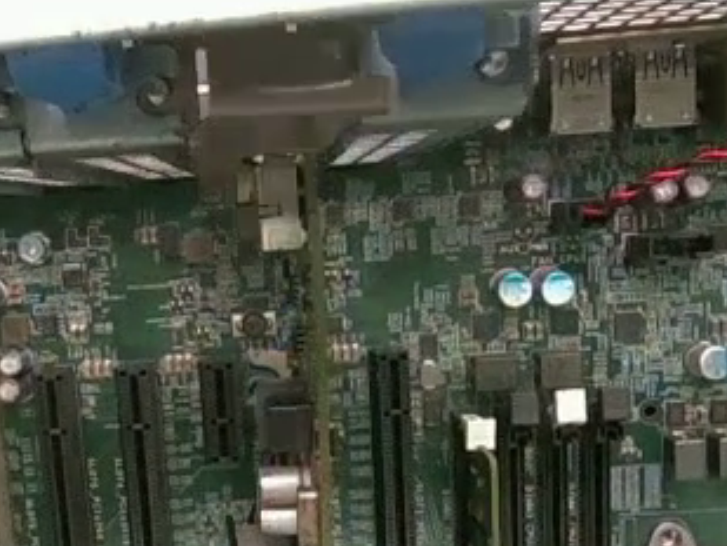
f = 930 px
Operator: distance from camera to pixel (596, 453) (millimeters)? Tell me briefly.
Robot: Its depth is about 230 mm.
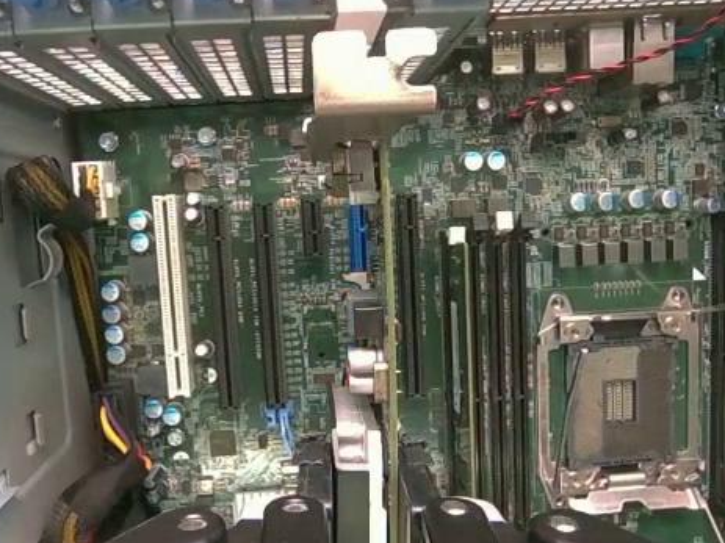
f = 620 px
Operator: distance from camera to the empty CPU socket at (614, 401) (millimeters)? Tell me briefly.
Robot: Its depth is about 287 mm.
